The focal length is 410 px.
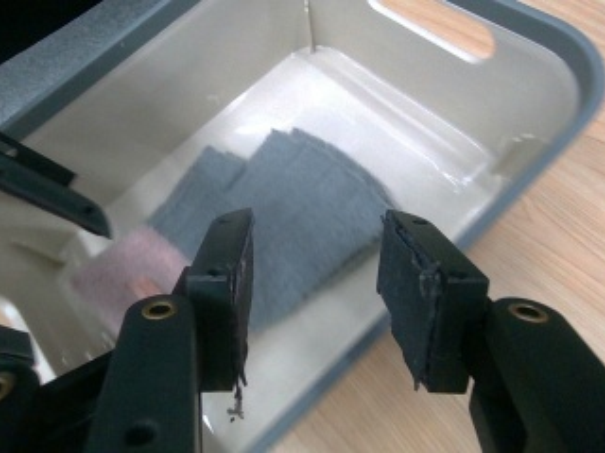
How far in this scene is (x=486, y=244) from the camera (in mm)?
233

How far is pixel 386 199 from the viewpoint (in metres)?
0.234

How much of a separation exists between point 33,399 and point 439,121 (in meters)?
0.254

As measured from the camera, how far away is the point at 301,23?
27.6 cm

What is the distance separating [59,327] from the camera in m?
0.211

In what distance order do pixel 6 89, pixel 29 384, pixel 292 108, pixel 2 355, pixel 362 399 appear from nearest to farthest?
1. pixel 29 384
2. pixel 2 355
3. pixel 362 399
4. pixel 292 108
5. pixel 6 89

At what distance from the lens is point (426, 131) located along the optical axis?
0.259 metres

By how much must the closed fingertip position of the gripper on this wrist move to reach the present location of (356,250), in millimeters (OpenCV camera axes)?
(27, 4, 110)

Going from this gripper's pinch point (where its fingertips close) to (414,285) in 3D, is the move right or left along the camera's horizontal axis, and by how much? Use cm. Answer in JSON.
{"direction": "right", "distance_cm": 2.1}

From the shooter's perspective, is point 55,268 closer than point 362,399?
No

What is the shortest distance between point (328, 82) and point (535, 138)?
137 millimetres

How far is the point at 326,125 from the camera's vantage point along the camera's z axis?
0.270 metres

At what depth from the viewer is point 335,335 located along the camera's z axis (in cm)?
21.9

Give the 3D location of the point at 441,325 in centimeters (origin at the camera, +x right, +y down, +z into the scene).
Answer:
(2.5, 1.8, 7.6)

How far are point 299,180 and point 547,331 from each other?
0.593 feet

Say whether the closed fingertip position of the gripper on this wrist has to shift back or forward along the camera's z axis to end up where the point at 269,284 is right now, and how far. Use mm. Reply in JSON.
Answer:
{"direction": "forward", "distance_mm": 111}

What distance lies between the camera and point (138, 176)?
0.269m

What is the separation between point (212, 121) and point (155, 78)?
2.29 inches

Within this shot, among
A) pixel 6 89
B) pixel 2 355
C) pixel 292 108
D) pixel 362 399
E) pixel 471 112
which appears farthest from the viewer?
pixel 6 89

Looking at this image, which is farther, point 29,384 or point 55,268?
point 55,268

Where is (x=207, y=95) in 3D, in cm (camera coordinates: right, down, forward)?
(-6.3, -8.7, 26.8)

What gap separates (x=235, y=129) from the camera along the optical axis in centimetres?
27.9

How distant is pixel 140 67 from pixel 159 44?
1.6 cm

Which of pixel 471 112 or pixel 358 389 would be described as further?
pixel 471 112

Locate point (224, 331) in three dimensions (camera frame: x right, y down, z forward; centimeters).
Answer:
(-1.4, 1.9, 7.5)

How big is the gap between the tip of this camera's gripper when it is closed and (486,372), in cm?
5.4
